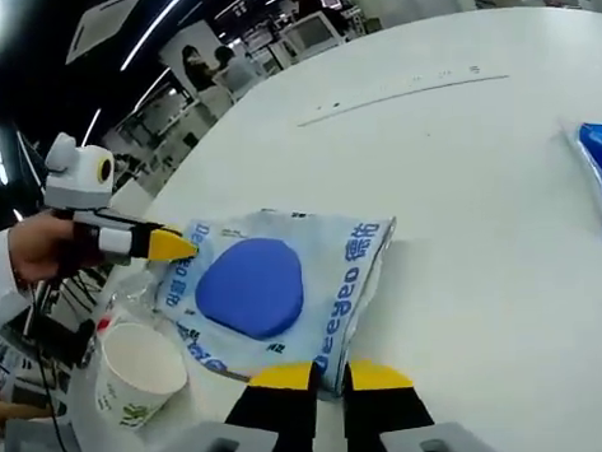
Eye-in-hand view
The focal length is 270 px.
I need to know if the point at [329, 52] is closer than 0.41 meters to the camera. no
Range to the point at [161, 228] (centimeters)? 24.5 centimeters
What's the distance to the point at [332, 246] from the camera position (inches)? 6.5 inches
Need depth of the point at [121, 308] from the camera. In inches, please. 8.5 inches
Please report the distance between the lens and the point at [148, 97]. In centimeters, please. 447.2 centimeters
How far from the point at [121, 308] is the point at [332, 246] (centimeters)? 21.7 centimeters
